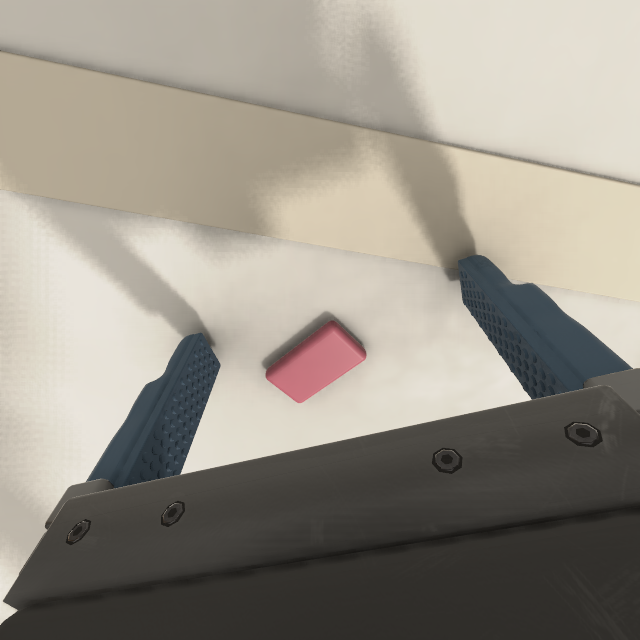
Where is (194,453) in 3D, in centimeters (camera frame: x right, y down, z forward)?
(-7.5, 8.0, 21.4)

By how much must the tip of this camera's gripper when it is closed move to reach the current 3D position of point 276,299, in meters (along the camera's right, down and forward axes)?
(-0.023, -0.008, 0.005)

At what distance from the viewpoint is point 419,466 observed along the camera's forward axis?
5.9 centimetres

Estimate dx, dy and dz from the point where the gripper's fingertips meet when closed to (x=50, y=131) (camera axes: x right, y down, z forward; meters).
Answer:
(-0.095, -0.063, -0.033)

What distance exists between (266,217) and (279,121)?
3.3 cm

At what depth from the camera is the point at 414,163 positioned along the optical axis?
127 mm

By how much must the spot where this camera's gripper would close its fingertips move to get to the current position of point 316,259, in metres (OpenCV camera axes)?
(-0.005, -0.024, -0.005)

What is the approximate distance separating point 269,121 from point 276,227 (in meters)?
0.036

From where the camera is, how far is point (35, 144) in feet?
0.406

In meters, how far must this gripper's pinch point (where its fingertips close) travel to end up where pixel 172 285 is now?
0.069

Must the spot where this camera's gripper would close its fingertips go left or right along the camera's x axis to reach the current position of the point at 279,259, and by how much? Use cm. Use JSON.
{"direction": "left", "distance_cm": 2.1}

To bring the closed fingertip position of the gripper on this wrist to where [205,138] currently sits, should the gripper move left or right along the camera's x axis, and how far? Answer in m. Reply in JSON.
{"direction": "left", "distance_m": 0.043}

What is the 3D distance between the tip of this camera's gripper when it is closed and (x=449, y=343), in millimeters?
62

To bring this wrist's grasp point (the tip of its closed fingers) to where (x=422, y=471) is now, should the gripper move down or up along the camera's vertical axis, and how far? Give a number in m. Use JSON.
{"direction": "down", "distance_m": 0.026}

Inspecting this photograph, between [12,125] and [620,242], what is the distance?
0.744 ft

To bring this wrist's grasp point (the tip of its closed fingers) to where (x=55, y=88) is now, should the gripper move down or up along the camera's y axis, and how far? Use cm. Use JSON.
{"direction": "up", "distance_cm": 7.3}

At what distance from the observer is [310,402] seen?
7.57 inches

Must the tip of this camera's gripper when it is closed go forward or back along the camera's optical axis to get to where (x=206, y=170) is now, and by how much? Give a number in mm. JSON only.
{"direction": "back", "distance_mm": 26}

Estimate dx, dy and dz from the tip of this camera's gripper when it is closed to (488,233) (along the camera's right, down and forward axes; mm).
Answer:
(62, -33, -14)

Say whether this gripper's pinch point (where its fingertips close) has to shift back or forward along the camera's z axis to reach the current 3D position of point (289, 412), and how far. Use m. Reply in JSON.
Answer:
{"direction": "forward", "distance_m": 0.042}
